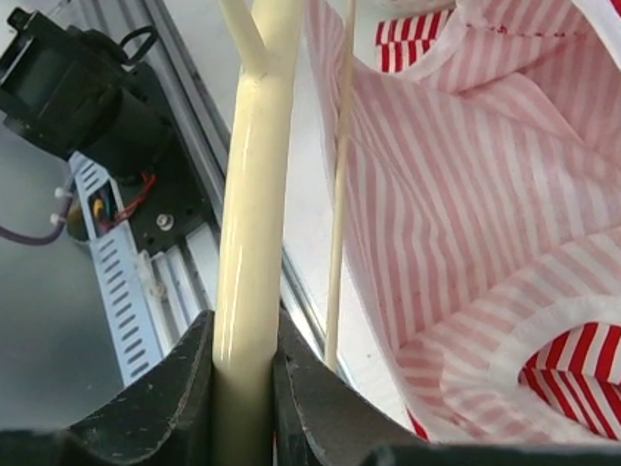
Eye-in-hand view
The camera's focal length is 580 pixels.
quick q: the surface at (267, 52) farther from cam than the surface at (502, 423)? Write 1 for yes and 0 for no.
0
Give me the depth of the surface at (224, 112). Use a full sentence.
The surface at (224, 112) lies at roughly 18.5 inches from the camera.
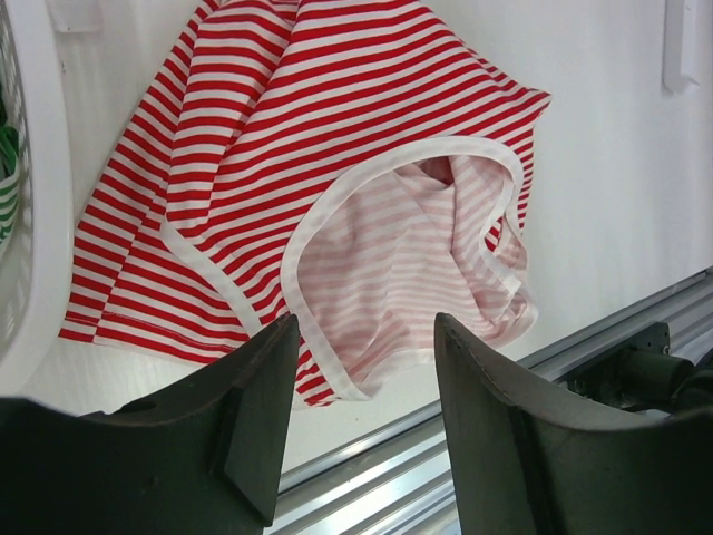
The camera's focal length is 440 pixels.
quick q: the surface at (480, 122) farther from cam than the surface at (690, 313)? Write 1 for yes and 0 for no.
0
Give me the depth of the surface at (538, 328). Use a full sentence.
The surface at (538, 328) lies at roughly 17.2 inches from the camera.
